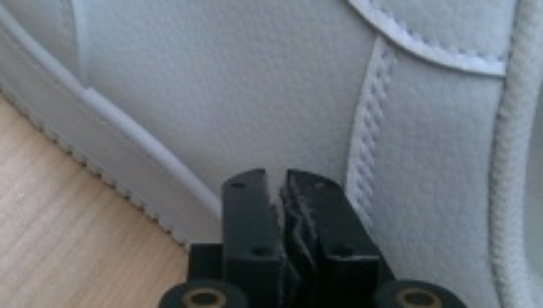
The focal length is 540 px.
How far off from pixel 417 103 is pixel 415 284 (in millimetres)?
37

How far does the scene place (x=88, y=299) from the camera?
131 millimetres

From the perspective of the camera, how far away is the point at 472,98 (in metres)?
0.098

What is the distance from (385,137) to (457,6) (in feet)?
0.084

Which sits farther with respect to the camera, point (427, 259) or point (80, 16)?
point (80, 16)

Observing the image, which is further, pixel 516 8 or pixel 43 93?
pixel 43 93

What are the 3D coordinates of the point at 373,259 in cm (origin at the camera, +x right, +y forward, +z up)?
(1.5, 7.8, -1.5)

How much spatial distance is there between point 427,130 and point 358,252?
0.110 ft

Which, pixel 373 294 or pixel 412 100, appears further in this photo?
pixel 412 100

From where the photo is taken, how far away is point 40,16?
12.8cm

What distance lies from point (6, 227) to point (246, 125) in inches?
2.83

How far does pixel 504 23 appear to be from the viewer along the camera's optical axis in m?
0.095

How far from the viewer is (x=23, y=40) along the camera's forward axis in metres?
0.131

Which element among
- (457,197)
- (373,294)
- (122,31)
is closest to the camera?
(373,294)

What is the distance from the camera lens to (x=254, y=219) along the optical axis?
0.087 meters

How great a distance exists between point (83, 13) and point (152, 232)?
5.9cm

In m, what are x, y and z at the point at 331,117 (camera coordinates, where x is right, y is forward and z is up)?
(0.012, 0.111, 0.007)

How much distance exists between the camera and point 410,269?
0.318 ft

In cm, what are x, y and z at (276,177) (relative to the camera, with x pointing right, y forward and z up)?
(0.1, 10.3, -0.5)

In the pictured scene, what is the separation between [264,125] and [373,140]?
0.071 ft

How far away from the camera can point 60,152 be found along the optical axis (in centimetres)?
14.5

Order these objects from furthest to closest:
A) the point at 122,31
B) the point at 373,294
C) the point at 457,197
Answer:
the point at 122,31 > the point at 457,197 > the point at 373,294

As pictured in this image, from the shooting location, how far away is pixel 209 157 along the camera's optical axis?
115mm
